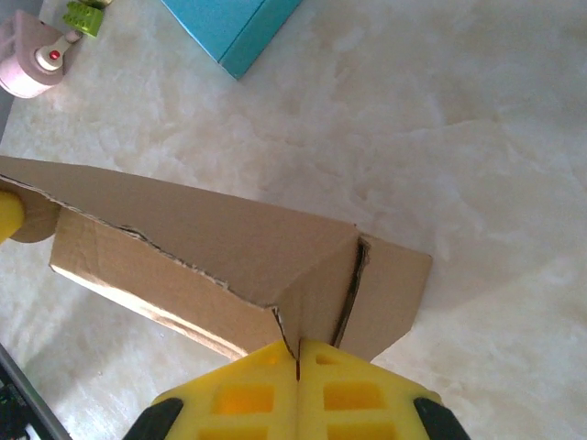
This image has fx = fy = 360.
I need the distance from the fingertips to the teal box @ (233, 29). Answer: 29.2 cm
